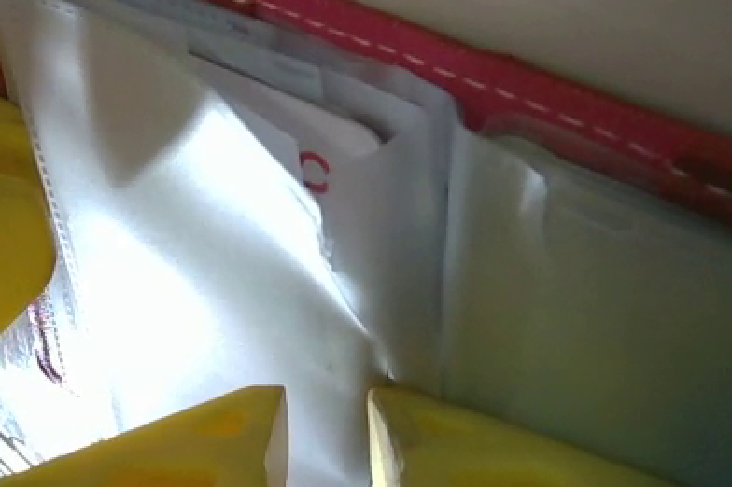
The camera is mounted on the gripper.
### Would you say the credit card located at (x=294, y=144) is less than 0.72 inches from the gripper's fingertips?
No

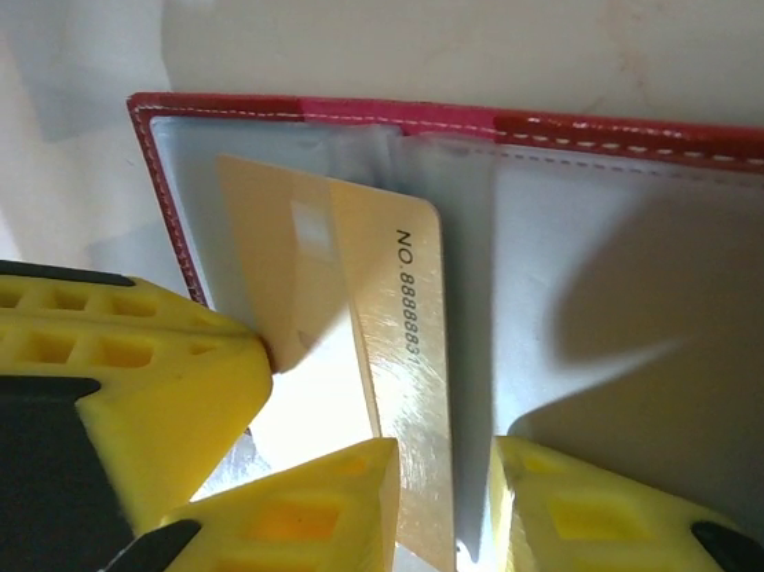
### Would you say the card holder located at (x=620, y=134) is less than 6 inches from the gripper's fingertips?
Yes

